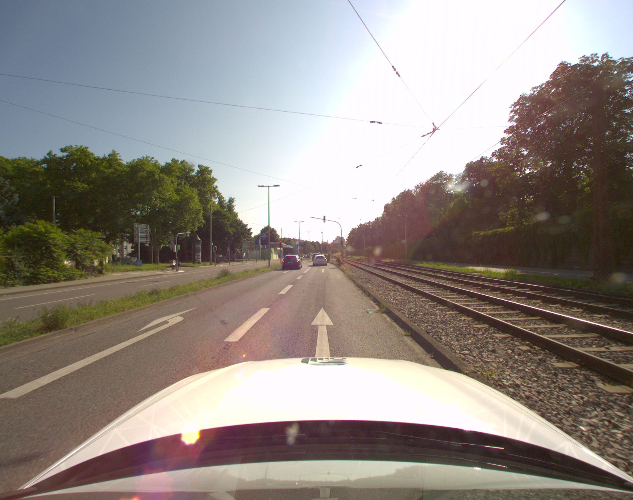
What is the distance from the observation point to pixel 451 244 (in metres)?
30.5

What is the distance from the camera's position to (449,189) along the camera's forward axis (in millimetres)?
42419

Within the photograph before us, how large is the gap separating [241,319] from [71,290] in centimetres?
1486

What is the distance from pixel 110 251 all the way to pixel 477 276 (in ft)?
102

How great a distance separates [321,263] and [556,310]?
27839 mm

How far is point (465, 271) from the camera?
18.1 meters

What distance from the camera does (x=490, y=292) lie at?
1032 cm

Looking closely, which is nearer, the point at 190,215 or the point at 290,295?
the point at 290,295

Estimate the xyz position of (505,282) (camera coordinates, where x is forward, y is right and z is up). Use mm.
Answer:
(13148, 9071, -1533)

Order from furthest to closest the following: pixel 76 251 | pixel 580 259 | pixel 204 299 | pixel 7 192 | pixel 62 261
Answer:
pixel 7 192
pixel 76 251
pixel 62 261
pixel 580 259
pixel 204 299

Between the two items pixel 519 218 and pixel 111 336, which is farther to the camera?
pixel 519 218

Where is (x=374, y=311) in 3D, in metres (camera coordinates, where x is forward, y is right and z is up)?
(7.55, 1.58, -1.67)

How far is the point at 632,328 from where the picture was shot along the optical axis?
516 centimetres

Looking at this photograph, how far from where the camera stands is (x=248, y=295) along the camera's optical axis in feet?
36.1

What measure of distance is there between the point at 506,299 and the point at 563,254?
1208cm

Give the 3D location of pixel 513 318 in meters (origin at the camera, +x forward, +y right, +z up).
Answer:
(6.25, 4.50, -1.55)

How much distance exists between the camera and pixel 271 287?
1351 cm

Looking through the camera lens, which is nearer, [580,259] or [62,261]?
[580,259]

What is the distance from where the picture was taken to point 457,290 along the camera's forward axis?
33.7ft

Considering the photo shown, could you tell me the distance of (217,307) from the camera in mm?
8561

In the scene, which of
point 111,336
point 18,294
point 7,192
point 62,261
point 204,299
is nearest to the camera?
point 111,336

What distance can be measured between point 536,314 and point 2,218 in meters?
49.5

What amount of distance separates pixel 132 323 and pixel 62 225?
70229 mm
